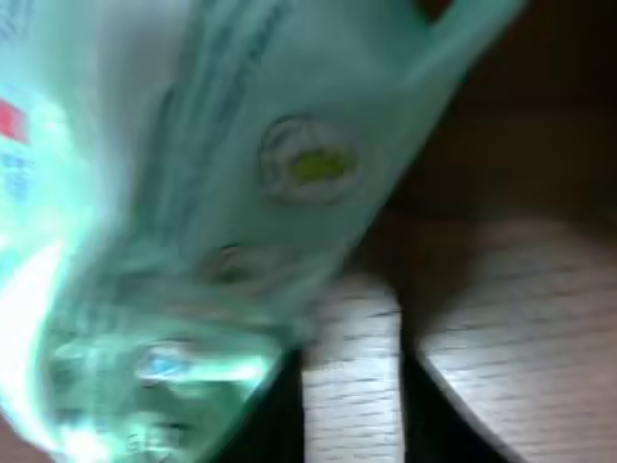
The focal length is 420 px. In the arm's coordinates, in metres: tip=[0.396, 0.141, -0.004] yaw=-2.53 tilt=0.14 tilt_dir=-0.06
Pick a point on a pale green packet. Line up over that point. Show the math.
Pale green packet: at (187, 135)
Spot straight below the gripper: (341, 365)
Error right in the picture ≈ -0.023 m
Error up in the picture ≈ 0.055 m
Picture right, in the arm's axes = (cos(yaw), sin(yaw)) = (cos(-2.53), sin(-2.53)) = (-0.819, -0.574)
Picture up, in the arm's axes = (-sin(yaw), cos(yaw)) = (0.574, -0.819)
Move = error right × picture right + error up × picture up = -0.023 × (-0.819, -0.574) + 0.055 × (0.574, -0.819) = (0.050, -0.032) m
New position = tip + move = (0.396, 0.141) + (0.050, -0.032) = (0.446, 0.109) m
Length of the move = √(0.050² + (-0.032)²) = 0.059 m
Lined up before moving (within 0.02 m)? 0.059 ≥ 0.02, so no
